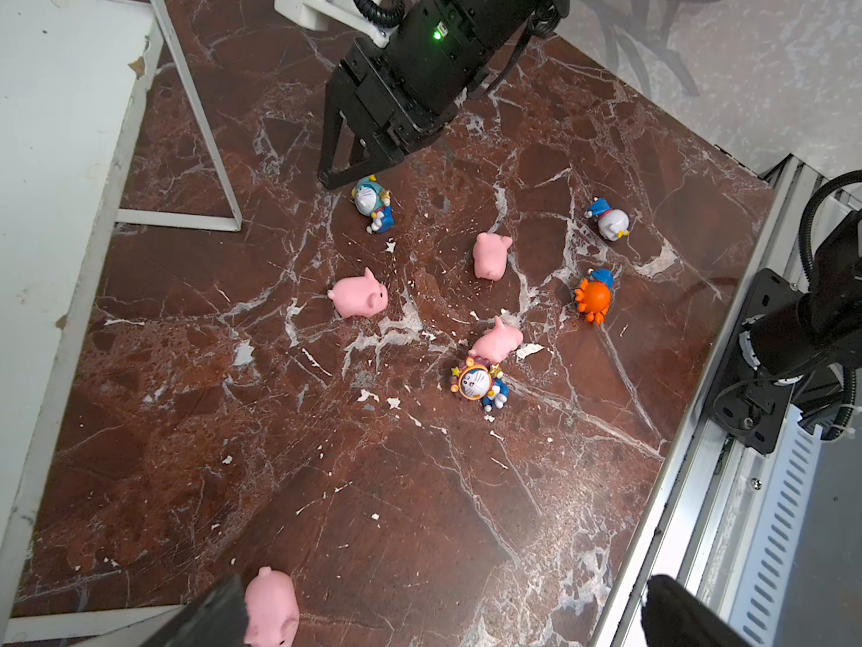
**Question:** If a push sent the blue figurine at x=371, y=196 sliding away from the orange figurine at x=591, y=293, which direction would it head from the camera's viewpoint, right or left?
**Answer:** left

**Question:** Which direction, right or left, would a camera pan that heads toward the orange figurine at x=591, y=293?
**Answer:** right

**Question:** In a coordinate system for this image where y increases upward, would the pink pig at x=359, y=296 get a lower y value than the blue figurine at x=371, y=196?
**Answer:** yes

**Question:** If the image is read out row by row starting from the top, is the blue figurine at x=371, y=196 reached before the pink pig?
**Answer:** yes

